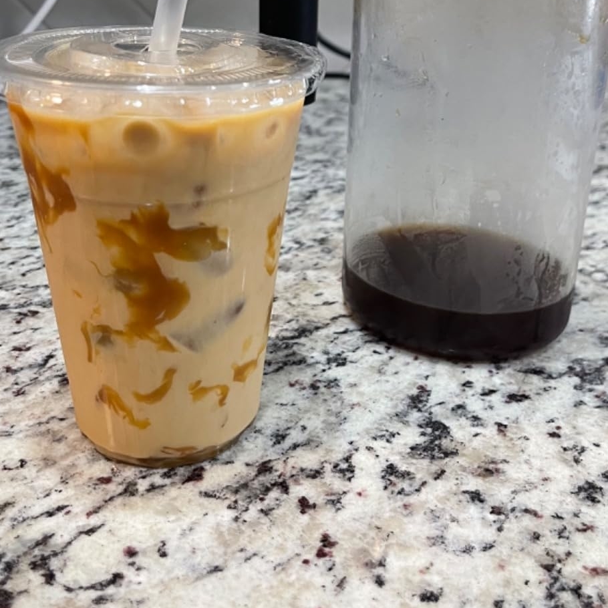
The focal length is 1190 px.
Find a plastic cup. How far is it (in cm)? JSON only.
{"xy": [158, 220], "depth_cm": 35.3}
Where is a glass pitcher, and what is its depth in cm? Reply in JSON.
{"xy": [467, 13], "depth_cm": 45.4}
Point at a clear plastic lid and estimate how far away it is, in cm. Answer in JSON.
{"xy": [149, 73], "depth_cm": 35.3}
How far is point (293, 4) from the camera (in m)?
0.454
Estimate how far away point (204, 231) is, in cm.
35.9
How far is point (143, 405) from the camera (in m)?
0.375
